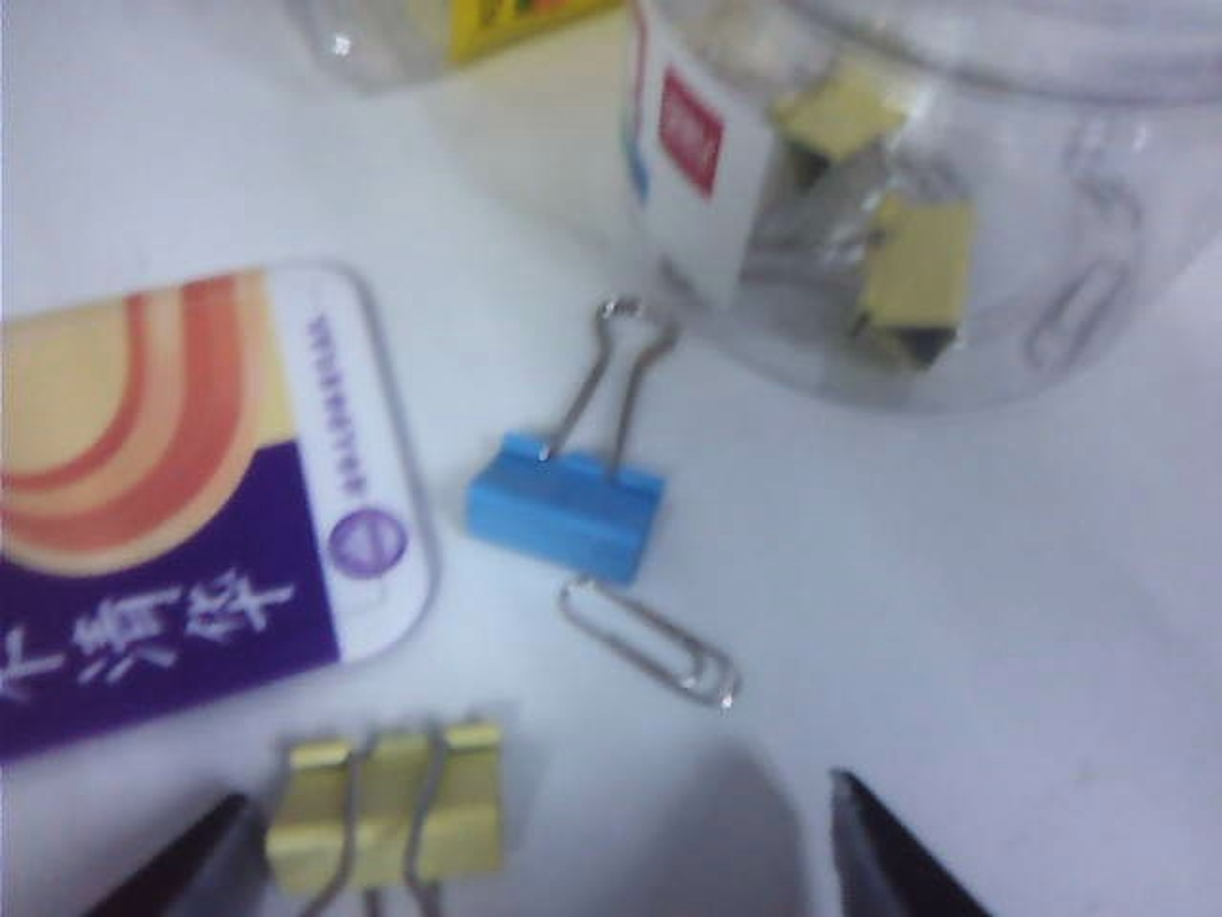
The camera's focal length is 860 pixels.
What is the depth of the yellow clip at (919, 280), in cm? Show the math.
Actual span ≈ 1.4 cm
Endpoints: (865, 271), (965, 288)
Span in the image = √((965 − 865)² + (288 − 271)²) = 101 px
Distance = focal length × actual span / span in the image = 860 × 1.4 / 101 = 11.9 cm
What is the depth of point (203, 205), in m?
0.154
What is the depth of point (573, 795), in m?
0.111
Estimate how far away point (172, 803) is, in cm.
10.8
